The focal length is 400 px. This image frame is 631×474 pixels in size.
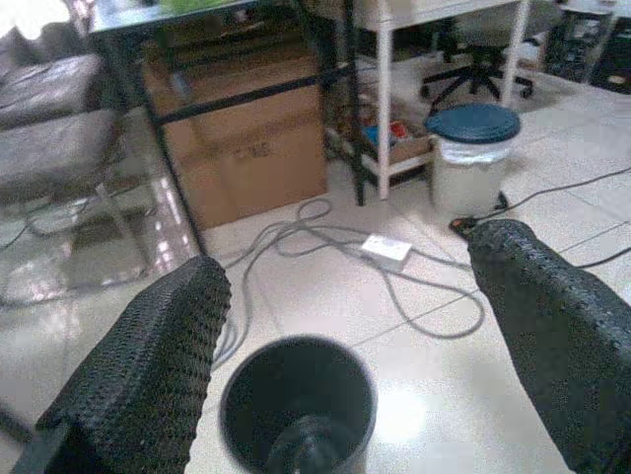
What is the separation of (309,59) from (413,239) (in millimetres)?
577

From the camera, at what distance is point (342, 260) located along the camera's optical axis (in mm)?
1144

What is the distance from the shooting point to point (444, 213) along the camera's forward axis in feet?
4.055

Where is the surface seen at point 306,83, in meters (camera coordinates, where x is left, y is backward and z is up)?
(0.035, -1.057, 0.402)

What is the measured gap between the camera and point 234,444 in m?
0.573

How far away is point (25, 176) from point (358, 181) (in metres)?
0.880

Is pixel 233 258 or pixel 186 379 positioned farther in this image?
pixel 233 258

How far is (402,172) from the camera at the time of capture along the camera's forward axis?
4.712 ft

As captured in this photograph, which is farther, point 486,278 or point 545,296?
point 486,278

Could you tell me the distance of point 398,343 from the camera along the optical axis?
92.6 cm

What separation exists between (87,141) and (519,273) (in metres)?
1.167

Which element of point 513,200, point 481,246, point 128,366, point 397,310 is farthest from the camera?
point 513,200

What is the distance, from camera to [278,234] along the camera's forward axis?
1.260m

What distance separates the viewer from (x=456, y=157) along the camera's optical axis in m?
1.088

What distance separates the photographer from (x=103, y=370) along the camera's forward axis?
0.198 ft

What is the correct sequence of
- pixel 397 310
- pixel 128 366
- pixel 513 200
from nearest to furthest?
pixel 128 366 < pixel 397 310 < pixel 513 200

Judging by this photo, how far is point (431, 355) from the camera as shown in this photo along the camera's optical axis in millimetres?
894

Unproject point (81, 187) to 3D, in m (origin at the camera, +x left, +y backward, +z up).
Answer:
(0.588, -0.992, 0.122)

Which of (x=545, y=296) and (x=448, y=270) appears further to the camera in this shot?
(x=448, y=270)

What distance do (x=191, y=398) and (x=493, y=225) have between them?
0.075m

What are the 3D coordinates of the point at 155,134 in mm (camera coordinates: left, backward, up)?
(392, -962, 243)

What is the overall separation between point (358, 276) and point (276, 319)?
0.247m

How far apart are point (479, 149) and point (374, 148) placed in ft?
1.113
